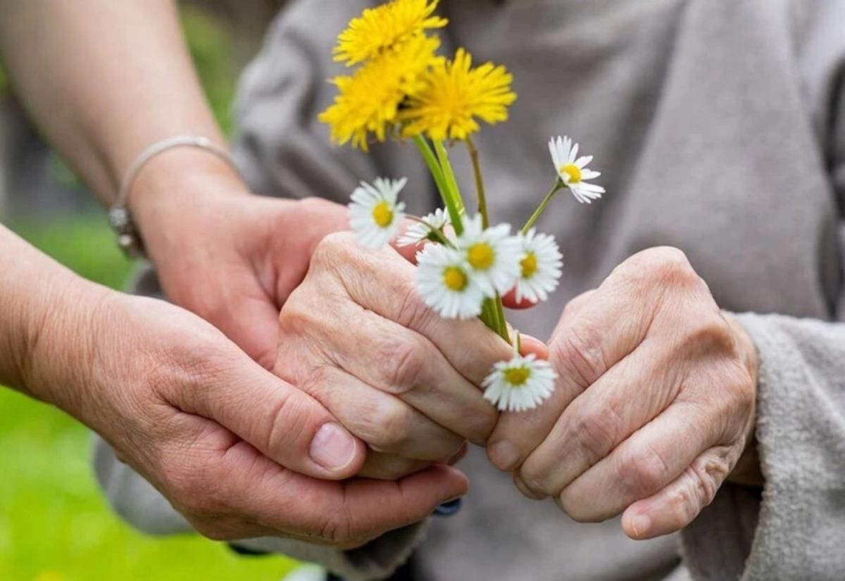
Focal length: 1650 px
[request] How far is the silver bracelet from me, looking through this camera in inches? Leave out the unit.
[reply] 23.6
